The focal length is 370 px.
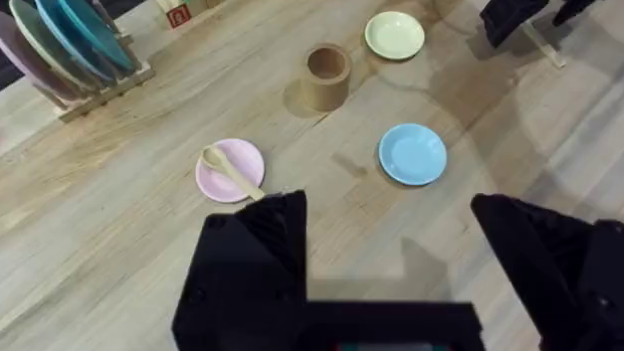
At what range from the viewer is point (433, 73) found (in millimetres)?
484

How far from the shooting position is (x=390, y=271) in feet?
1.288

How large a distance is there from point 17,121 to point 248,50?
30.3 cm

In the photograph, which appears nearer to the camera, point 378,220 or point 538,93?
point 378,220

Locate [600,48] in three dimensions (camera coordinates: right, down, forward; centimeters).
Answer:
(39.0, -17.1, 50.0)

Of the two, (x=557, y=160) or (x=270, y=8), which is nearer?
(x=557, y=160)

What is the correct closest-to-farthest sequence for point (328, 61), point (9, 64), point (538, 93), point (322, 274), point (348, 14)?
point (322, 274)
point (328, 61)
point (538, 93)
point (348, 14)
point (9, 64)

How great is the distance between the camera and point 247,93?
472mm

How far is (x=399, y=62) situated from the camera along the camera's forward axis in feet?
1.608

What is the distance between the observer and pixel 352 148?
1.458 ft

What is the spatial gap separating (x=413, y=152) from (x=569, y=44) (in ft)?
0.922

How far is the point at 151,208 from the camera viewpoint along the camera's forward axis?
1.362ft

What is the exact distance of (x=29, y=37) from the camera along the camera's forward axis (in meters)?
0.360

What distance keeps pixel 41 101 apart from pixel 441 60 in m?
0.523

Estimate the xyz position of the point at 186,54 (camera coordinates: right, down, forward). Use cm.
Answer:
(-17.0, -16.3, 49.3)

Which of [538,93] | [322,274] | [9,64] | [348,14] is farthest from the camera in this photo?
[9,64]

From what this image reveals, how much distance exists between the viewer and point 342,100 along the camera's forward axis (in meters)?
0.452

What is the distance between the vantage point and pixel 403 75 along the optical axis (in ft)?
1.583

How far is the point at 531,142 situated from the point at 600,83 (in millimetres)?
137

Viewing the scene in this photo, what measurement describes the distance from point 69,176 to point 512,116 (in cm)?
54.4

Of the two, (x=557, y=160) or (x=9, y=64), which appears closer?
(x=557, y=160)

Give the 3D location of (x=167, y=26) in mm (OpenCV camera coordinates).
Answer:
(-202, -208, 510)

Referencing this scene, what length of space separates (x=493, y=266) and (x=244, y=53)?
40.0cm
